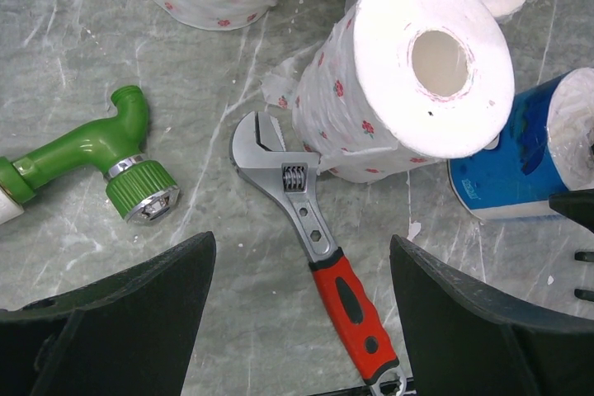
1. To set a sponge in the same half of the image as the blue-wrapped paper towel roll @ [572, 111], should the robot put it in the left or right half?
right
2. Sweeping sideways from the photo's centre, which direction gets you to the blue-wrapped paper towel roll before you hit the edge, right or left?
right
